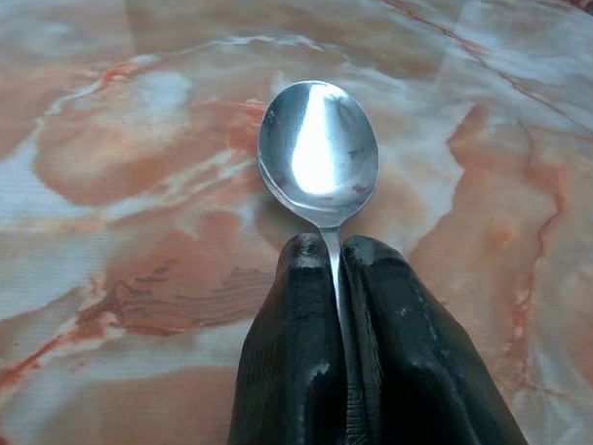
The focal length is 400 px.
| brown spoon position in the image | can't see any brown spoon |
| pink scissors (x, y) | can't see any pink scissors |
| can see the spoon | Y |
